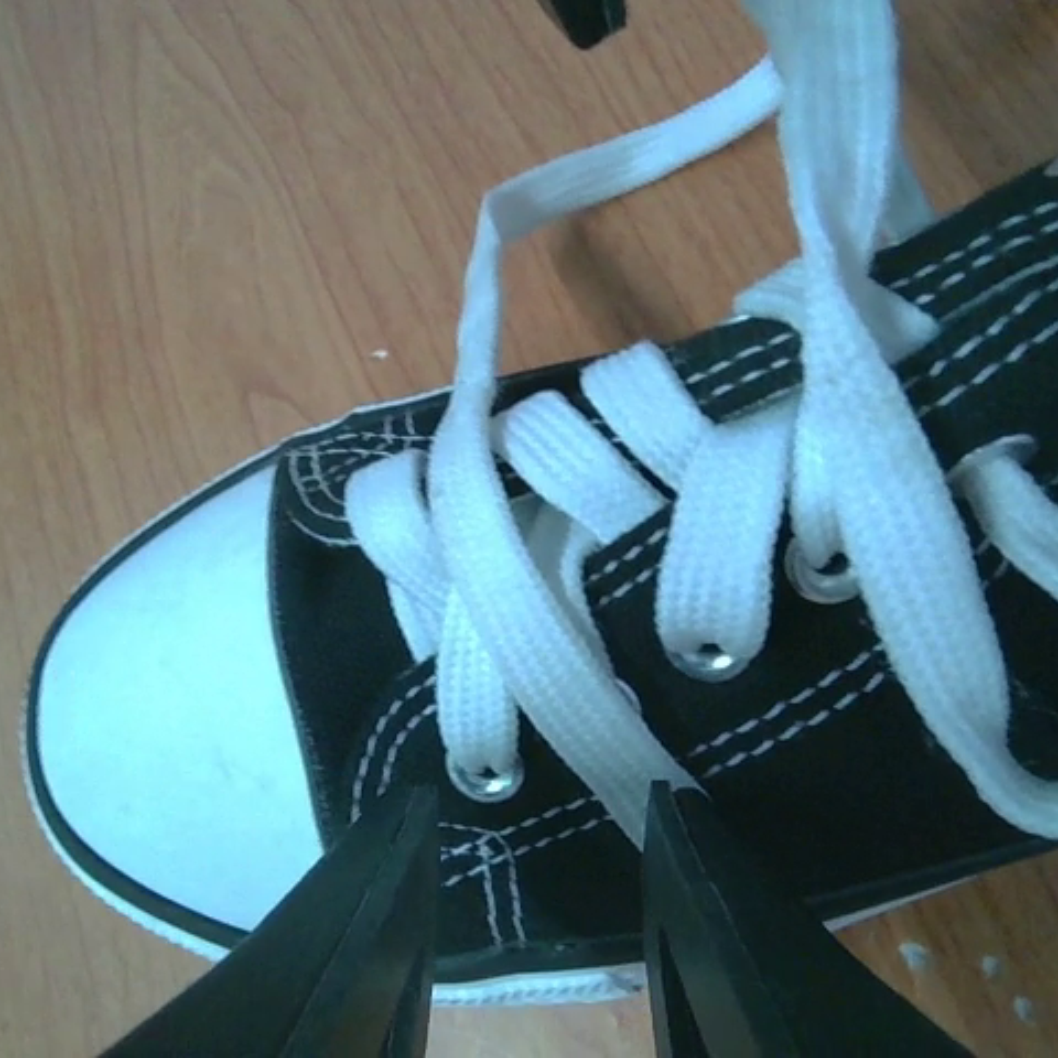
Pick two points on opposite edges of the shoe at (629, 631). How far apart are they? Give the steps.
Real span ≈ 14.2 cm
Edge pixels: (629, 135), (629, 990)
Span in the image = 990 − 135 = 855 px
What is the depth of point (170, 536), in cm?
12.8
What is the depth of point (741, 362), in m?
0.09
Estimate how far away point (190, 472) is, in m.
0.18
